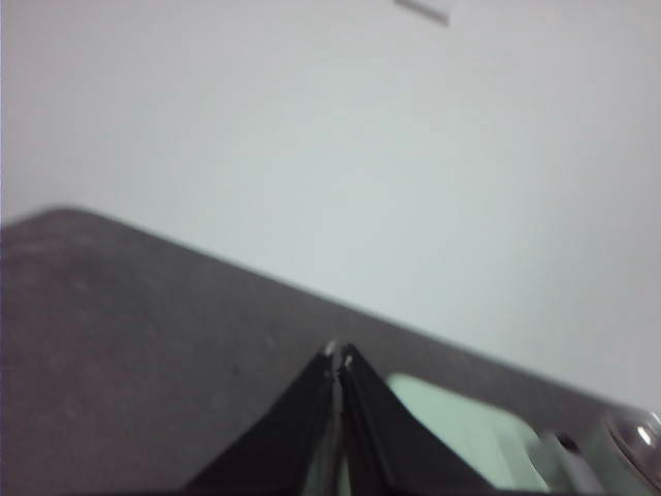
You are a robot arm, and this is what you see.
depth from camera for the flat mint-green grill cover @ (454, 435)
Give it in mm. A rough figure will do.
413 mm
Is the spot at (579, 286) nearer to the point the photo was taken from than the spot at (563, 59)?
no
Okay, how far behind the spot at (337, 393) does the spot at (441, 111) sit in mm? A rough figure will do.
573 mm
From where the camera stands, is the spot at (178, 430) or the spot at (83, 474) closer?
the spot at (83, 474)
